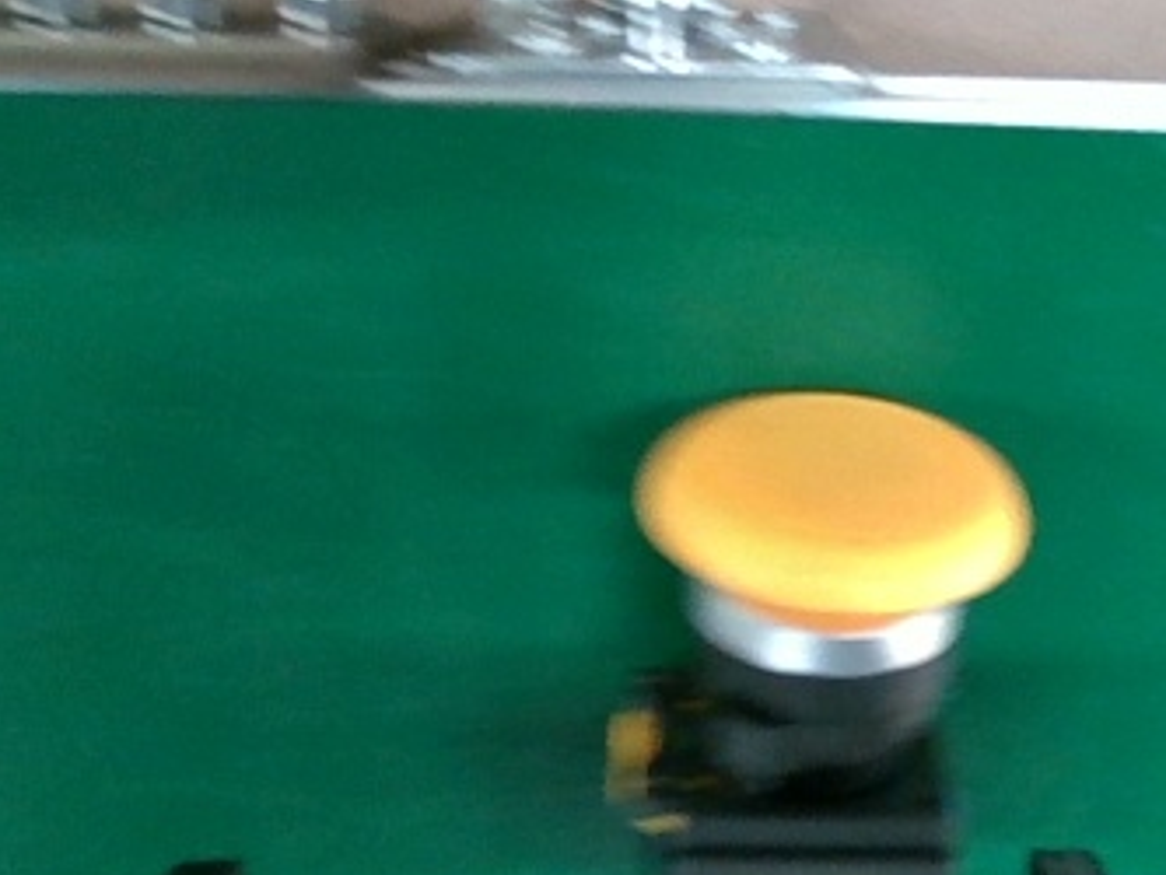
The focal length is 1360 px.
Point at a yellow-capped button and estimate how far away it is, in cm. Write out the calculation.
Pixel: (845, 516)
Edge pixels: (646, 463), (1019, 557)
Size in pixels = √((1019 - 646)² + (557 - 463)²) = 385 px
Physical size ≈ 4.4 cm
Distance = focal length × physical size / size in pixels = 1360 × 4.4 / 385 = 15.5 cm
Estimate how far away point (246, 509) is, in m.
0.162
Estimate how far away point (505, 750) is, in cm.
17.5
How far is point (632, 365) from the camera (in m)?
0.157
